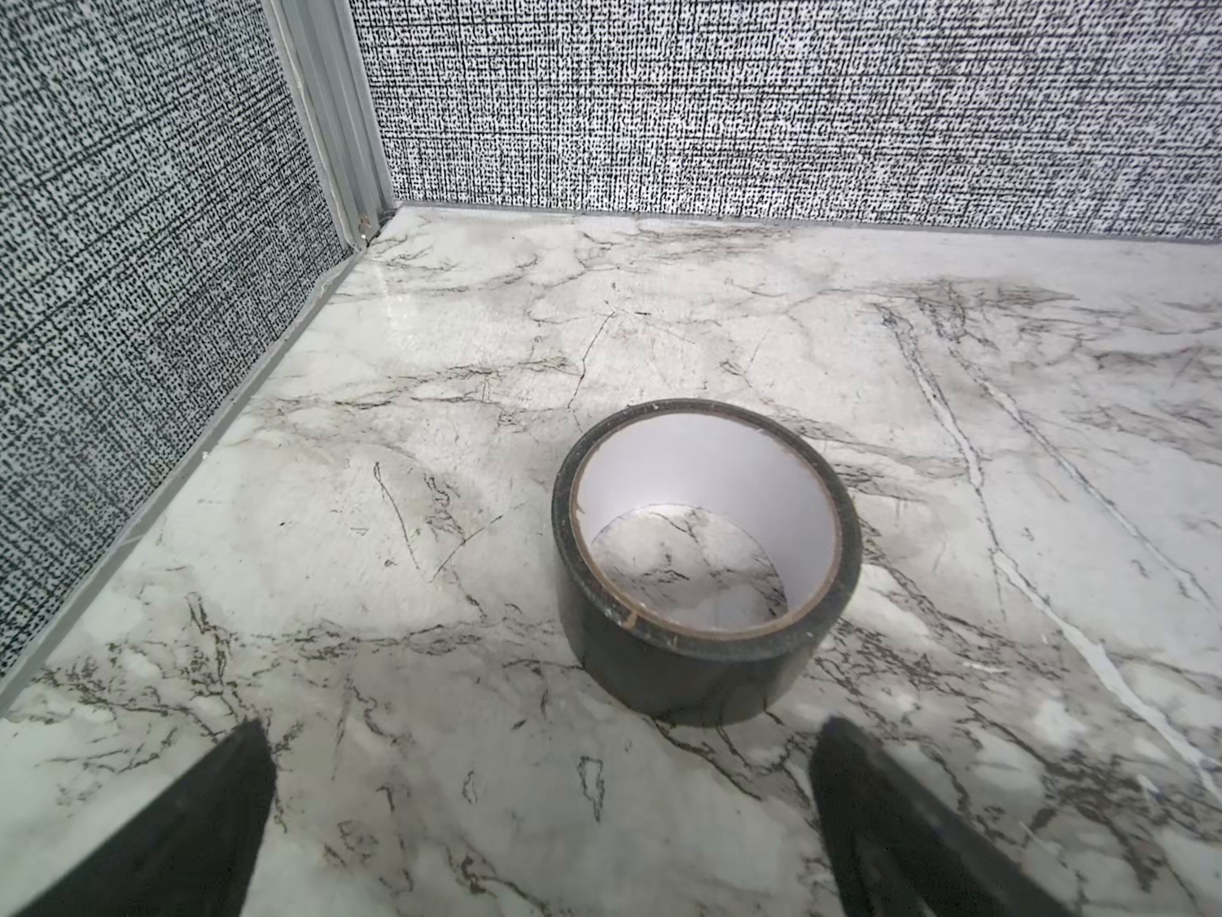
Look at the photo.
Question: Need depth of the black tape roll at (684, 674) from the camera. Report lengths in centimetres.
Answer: 15.1 centimetres

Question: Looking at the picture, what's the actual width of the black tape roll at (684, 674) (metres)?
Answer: 0.085 metres

